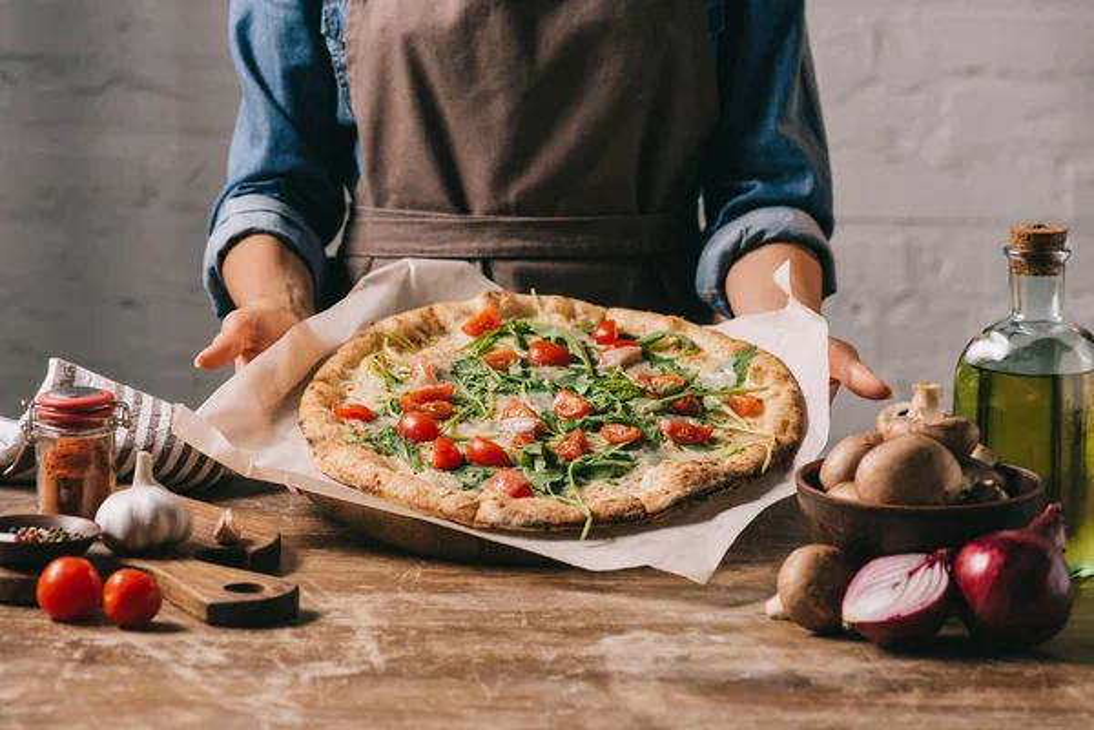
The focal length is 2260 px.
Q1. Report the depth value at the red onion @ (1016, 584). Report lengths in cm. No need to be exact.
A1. 126 centimeters.

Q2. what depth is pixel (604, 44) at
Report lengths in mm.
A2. 1793 millimeters.

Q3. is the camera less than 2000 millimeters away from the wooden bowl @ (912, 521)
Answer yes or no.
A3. Yes.

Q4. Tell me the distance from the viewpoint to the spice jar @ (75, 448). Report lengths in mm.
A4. 1472 millimeters.

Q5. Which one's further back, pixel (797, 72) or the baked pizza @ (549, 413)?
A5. Pixel (797, 72).

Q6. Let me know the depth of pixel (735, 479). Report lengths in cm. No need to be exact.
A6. 150 centimeters.

